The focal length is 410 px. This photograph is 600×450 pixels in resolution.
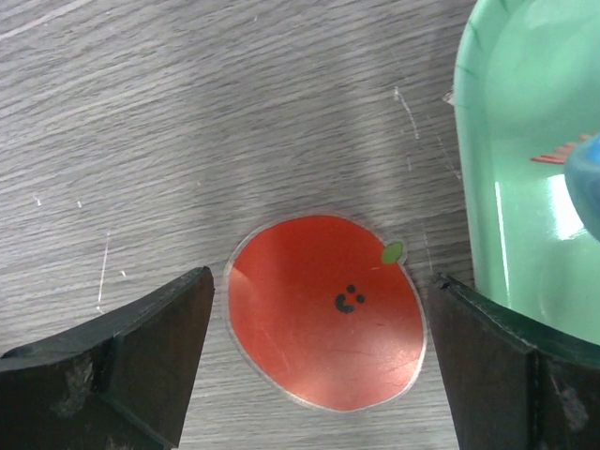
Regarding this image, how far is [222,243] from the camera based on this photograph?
6.57 inches

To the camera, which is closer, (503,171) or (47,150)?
(503,171)

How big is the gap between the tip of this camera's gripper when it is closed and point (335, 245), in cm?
1.5

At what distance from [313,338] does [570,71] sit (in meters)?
0.130

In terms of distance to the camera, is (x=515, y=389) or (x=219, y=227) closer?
(x=515, y=389)

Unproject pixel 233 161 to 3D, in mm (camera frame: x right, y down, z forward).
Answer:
(-25, -24, 157)

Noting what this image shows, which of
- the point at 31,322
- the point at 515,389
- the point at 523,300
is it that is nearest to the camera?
the point at 515,389

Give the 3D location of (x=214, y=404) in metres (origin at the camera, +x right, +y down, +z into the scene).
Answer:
(-0.039, 0.083, 0.188)

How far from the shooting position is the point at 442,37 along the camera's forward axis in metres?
0.129

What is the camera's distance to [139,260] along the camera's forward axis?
0.179 meters

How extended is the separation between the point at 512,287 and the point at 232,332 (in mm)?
113

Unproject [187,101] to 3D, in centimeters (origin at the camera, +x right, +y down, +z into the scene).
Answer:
(-4.2, -4.7, 15.6)

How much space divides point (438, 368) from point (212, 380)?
99mm

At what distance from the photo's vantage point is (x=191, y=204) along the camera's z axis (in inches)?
6.54

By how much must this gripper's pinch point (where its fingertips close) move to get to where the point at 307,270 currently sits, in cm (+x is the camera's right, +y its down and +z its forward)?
(-0.3, -0.2, 1.1)

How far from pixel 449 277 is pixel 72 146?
0.520 feet

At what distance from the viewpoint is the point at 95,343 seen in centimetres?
8.0

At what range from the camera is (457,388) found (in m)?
0.114

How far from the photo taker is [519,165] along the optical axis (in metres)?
0.128

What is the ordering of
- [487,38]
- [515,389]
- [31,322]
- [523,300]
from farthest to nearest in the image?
[31,322]
[523,300]
[487,38]
[515,389]

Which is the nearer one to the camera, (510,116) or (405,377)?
(510,116)

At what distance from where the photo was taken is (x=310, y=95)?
14.4cm

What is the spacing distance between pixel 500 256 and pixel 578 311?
0.033 metres

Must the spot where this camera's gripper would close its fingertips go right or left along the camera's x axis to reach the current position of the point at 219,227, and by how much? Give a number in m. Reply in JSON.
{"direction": "left", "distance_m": 0.039}

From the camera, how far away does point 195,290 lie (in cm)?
13.0

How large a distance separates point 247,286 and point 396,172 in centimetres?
7.5

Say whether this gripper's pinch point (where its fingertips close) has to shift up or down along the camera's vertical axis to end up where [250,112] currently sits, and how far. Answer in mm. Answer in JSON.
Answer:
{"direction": "up", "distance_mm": 61}
